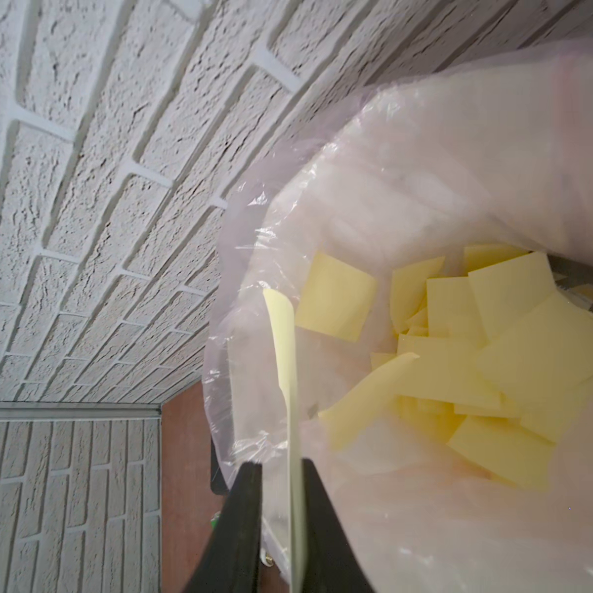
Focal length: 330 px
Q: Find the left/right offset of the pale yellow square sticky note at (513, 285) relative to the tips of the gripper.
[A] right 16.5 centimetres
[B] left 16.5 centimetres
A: [A] right 16.5 centimetres
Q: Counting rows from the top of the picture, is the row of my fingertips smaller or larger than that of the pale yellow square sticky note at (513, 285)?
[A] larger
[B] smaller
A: [A] larger
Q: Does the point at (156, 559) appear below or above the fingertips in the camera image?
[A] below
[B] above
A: [A] below
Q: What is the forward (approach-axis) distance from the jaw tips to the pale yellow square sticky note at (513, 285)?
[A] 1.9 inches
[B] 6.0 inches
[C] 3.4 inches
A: [B] 6.0 inches
